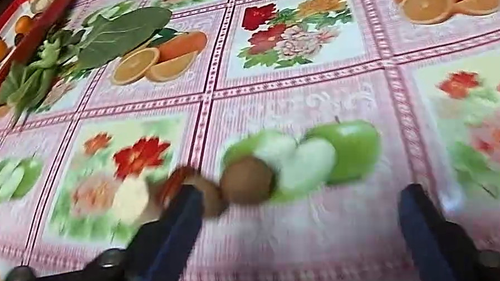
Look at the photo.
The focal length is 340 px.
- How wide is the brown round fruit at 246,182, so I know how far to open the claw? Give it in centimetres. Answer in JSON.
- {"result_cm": 2.5}
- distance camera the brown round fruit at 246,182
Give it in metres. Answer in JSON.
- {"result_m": 0.151}
